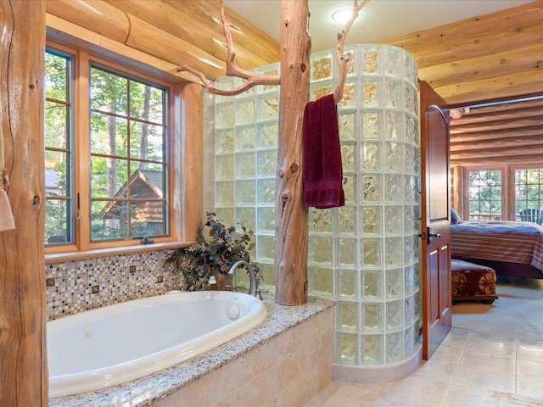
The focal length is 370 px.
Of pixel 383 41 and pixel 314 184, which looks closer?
pixel 314 184

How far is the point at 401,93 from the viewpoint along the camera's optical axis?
2389 mm

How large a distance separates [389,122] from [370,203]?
54 cm

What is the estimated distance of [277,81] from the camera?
2361 mm

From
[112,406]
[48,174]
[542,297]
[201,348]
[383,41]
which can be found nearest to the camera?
[112,406]

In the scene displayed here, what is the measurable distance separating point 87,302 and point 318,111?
1.76 metres

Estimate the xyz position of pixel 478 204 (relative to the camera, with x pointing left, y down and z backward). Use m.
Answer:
(-4.87, 0.03, -8.68)

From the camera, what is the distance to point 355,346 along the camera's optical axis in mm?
2396

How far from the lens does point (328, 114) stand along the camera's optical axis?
2168 mm

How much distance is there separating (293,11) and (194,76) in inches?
35.1

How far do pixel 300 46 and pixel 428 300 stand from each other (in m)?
1.98

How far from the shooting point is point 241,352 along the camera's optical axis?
1590mm

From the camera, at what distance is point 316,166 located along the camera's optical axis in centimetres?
220

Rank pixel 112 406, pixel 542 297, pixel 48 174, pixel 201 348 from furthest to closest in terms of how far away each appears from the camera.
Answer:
pixel 542 297 > pixel 48 174 > pixel 201 348 > pixel 112 406

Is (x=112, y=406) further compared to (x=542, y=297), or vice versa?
(x=542, y=297)

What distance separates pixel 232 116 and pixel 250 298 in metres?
1.41

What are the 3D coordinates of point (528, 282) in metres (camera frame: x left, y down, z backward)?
(-3.59, 1.11, -5.14)

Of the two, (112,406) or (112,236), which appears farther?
(112,236)

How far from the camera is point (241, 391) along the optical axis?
1.59m

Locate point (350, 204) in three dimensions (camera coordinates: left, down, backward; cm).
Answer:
(-51, 1, -236)

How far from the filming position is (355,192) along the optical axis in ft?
7.70

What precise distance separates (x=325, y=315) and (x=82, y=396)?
144 cm

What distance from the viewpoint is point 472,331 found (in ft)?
10.7
